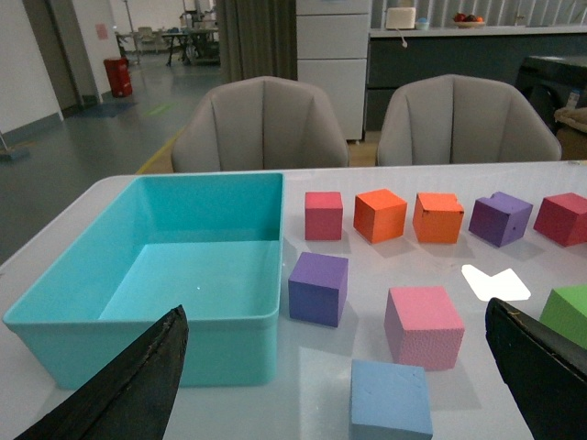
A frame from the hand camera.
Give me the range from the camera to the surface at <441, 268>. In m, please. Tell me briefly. 0.525 meters, roughly.
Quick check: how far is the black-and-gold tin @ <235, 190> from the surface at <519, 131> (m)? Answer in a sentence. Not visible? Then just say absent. absent
